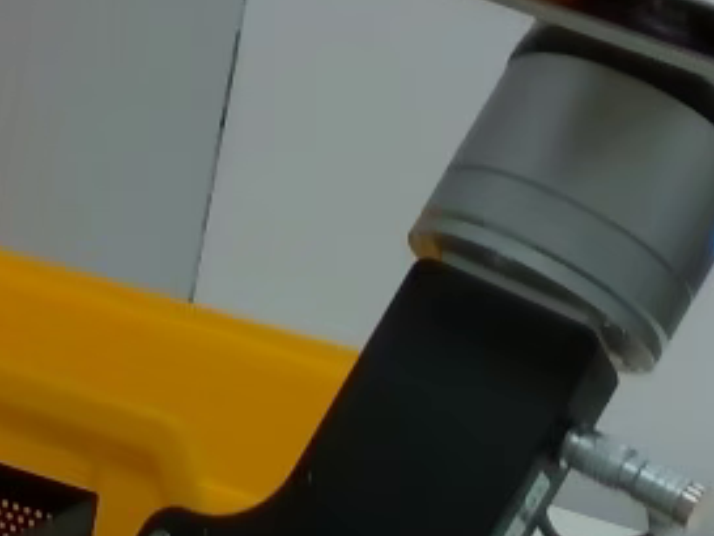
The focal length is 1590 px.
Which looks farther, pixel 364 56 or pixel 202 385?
pixel 364 56

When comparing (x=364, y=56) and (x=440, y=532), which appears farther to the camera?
(x=364, y=56)

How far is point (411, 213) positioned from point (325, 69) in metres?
0.091

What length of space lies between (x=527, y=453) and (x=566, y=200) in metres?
0.042

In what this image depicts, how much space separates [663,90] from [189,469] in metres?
0.198

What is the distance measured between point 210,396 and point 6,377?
127 mm

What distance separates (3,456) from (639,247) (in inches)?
9.51

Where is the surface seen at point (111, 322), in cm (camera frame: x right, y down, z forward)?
(-8.9, 2.0, 57.1)

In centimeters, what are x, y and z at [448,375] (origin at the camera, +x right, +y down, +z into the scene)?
(1.6, 1.8, 27.2)

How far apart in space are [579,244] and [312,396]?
28.7 cm

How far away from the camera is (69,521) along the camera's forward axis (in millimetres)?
365

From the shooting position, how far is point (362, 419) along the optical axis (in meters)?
0.273

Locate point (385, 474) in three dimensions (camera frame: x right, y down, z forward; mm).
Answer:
(5, 35, 270)

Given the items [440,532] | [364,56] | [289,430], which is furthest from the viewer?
[364,56]

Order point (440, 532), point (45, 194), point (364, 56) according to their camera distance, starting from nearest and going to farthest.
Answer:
point (440, 532) → point (45, 194) → point (364, 56)

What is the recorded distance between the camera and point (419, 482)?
0.268 meters

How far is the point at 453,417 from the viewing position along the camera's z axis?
0.885ft

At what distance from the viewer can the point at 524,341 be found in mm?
270

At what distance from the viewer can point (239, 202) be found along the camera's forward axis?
0.894 m

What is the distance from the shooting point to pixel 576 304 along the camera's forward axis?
266 mm

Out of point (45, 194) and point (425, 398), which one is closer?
point (425, 398)

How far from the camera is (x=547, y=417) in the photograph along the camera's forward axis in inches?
10.48

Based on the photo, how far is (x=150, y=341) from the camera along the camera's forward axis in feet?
1.853
